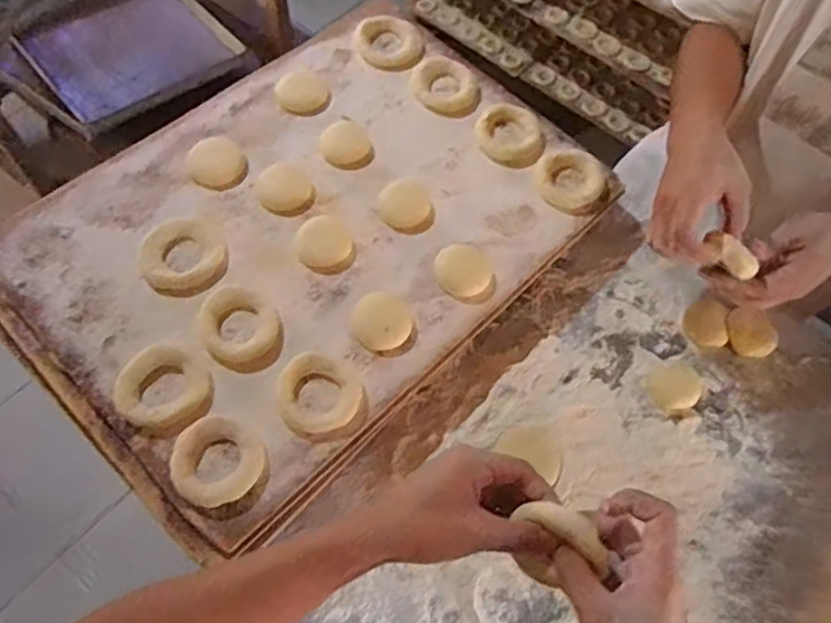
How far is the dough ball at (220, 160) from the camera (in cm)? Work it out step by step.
Opposite edges: (185, 163), (248, 163)
Real size ≈ 7.0 cm
Apparent size = 248 - 185 = 63 px
Focal length ≈ 630 px
Depth = focal length × real size / apparent size = 630 × 7.0 / 63 = 70.0 cm
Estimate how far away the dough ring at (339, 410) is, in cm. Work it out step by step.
Opposite edges: (277, 398), (367, 398)
Real size ≈ 8.4 cm
Apparent size = 367 - 277 = 90 px
Depth = focal length × real size / apparent size = 630 × 8.4 / 90 = 58.8 cm
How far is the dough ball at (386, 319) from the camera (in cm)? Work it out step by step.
Opposite edges: (350, 324), (415, 324)
Real size ≈ 6.4 cm
Apparent size = 415 - 350 = 65 px
Depth = focal length × real size / apparent size = 630 × 6.4 / 65 = 62.0 cm
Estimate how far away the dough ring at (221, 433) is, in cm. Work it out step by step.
Opposite edges: (169, 463), (268, 463)
Real size ≈ 8.7 cm
Apparent size = 268 - 169 = 99 px
Depth = focal length × real size / apparent size = 630 × 8.7 / 99 = 55.4 cm
